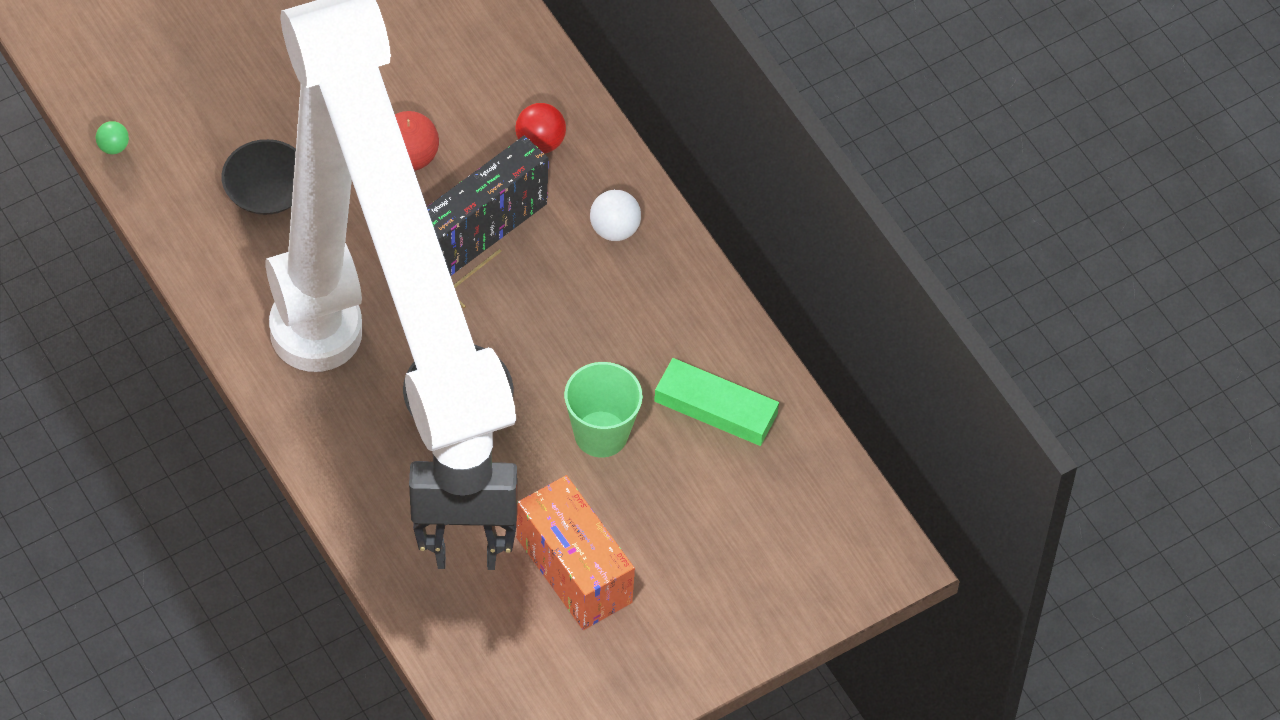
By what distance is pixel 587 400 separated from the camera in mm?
4711

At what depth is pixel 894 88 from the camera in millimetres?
5978

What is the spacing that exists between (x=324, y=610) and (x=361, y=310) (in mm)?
830

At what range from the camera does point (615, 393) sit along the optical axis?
4704 millimetres

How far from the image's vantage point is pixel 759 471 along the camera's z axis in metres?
4.706

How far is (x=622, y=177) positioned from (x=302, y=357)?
435 millimetres

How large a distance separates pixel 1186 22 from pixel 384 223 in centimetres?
223.1

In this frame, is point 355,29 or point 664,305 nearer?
point 355,29

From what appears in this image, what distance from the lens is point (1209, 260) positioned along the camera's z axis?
5852mm

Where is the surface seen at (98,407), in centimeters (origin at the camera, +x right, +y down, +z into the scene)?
(-70.2, 6.2, 567.1)

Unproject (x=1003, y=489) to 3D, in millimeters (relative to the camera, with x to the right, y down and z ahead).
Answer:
(391, 139, 4706)

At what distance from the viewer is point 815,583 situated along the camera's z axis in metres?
4.638

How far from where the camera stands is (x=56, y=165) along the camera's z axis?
19.233 ft

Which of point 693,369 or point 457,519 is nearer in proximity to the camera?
point 457,519

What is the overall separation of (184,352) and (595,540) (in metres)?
1.293

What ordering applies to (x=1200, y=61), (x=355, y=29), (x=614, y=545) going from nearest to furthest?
(x=355, y=29), (x=614, y=545), (x=1200, y=61)

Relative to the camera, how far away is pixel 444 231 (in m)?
4.737

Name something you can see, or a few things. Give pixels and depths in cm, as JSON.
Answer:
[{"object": "box", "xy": [490, 203], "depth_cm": 476.6}]
